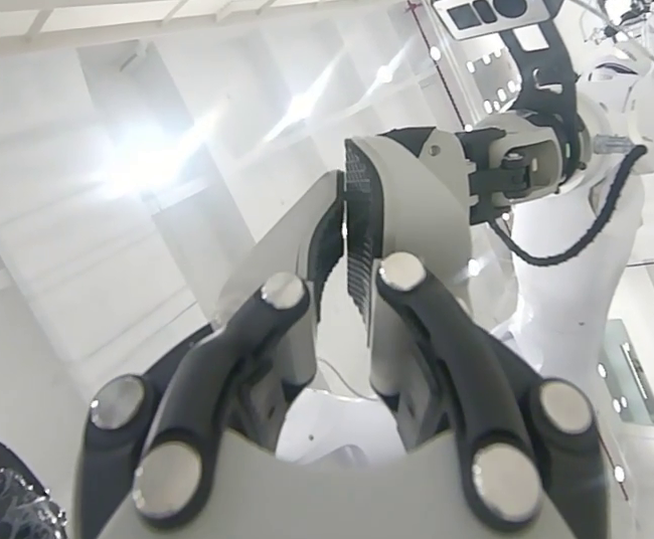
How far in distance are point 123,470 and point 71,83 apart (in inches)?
205.74

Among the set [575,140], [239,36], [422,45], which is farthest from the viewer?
[422,45]

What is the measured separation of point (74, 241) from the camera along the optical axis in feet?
14.934

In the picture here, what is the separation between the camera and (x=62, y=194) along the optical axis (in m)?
4.403

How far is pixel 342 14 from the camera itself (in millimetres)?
6150

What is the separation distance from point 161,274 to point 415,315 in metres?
5.418

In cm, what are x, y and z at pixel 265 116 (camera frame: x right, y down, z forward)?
(-81.1, -204.5, 564.2)

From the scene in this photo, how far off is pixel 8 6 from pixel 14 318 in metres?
2.787

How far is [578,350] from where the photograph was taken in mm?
457

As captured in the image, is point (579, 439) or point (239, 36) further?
point (239, 36)

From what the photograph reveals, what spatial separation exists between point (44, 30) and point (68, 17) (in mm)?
275

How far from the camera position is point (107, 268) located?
479.5 centimetres

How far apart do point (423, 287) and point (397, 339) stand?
1.3cm

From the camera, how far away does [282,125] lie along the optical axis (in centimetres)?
570.6

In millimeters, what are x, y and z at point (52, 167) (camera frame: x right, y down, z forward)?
(-2635, -1017, 4295)

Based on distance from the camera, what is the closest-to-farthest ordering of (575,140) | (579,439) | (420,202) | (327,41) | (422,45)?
(579,439)
(420,202)
(575,140)
(327,41)
(422,45)

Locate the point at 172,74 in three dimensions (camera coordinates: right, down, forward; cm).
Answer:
(-180.4, -227.8, 489.5)

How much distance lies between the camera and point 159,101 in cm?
502.5

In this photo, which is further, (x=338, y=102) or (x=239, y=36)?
(x=338, y=102)

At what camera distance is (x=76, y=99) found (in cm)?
429.8

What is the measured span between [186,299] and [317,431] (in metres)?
5.111

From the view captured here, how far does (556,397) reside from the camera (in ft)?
0.249
